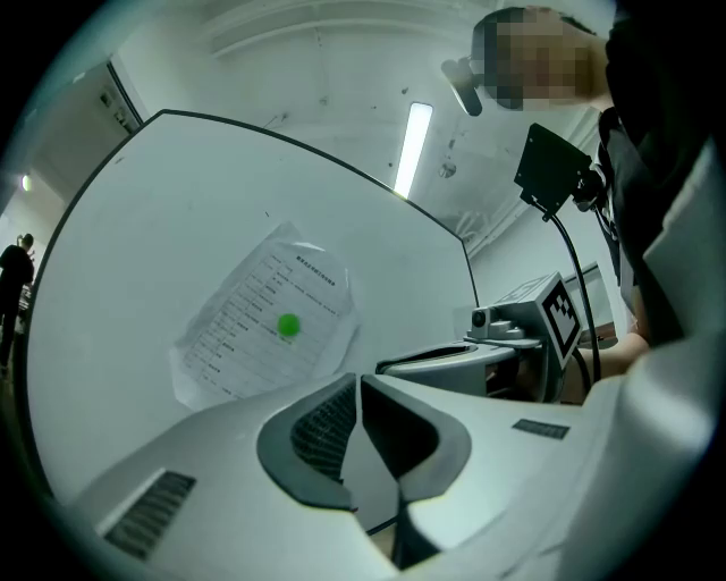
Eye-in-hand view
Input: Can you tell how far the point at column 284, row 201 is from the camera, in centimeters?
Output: 28.2 cm
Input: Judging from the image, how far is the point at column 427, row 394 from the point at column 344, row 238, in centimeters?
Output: 30.8 cm
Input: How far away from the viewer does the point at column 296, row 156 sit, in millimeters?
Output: 331 mm
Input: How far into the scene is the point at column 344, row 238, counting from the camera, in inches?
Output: 13.1 in
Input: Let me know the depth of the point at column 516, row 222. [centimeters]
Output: 222.8 cm
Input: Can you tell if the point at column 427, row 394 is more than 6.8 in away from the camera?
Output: no
